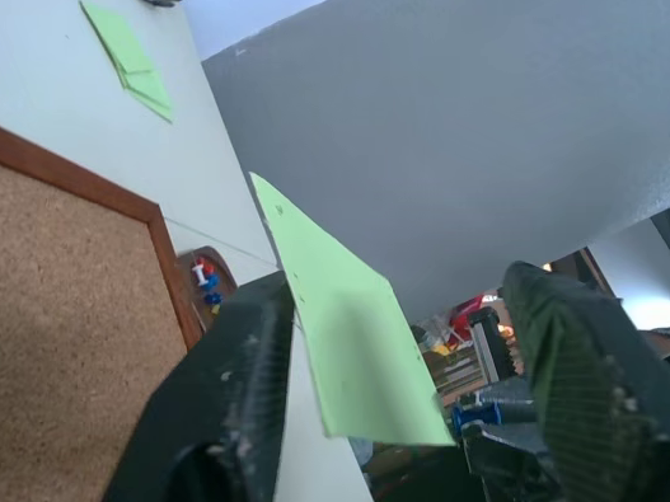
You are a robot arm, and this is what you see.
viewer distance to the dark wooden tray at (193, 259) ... 331 millimeters.
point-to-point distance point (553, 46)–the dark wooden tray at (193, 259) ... 705 millimeters.
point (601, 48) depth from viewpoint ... 766 millimeters.
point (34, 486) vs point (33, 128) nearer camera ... Point (34, 486).
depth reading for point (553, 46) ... 768 millimeters.
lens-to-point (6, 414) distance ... 150 millimeters.
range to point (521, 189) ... 826 millimeters.
